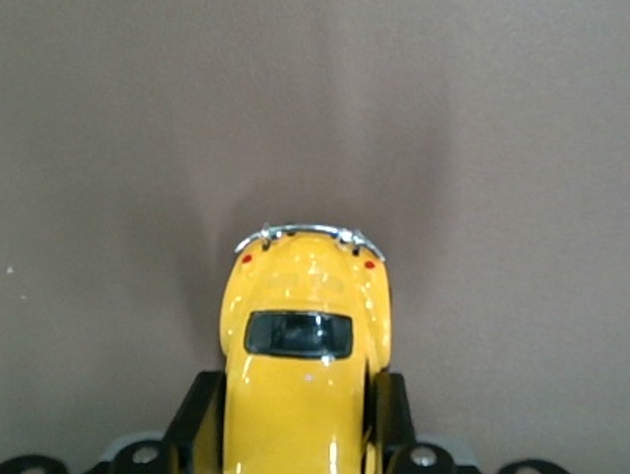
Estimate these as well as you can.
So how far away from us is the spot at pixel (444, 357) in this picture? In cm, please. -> 17.8
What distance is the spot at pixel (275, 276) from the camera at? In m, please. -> 0.153
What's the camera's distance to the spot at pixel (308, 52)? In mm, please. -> 165
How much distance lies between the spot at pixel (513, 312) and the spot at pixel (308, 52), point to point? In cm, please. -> 9.4
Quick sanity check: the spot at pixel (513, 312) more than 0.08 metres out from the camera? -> Yes
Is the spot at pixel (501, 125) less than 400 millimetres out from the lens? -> Yes
